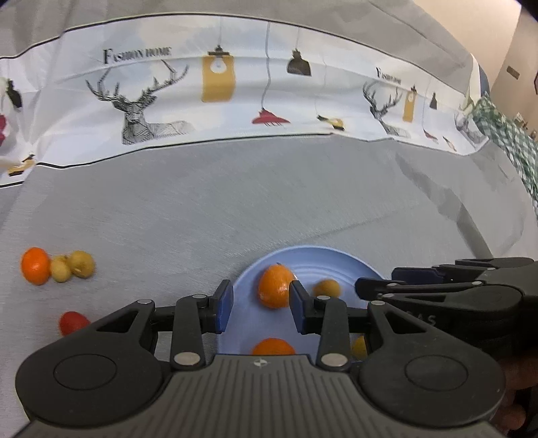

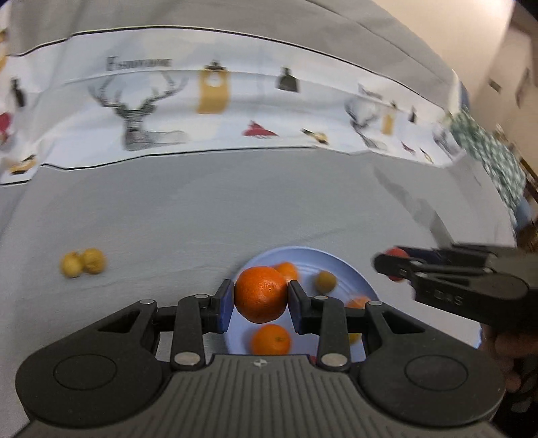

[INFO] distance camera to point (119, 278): 23.6cm
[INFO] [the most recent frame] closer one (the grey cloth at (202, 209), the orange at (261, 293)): the orange
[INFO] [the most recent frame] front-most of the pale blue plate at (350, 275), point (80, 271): point (80, 271)
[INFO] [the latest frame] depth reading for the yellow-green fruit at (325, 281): 29.1cm
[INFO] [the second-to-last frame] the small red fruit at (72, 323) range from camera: 15.9cm
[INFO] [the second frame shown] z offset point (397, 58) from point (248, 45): 16.5cm
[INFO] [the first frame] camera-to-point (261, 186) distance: 34.3cm
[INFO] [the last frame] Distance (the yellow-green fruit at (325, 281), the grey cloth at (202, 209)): 18.8cm
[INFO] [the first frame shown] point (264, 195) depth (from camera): 33.5cm
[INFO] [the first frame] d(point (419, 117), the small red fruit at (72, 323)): 100.5cm
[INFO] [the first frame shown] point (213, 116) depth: 42.7cm
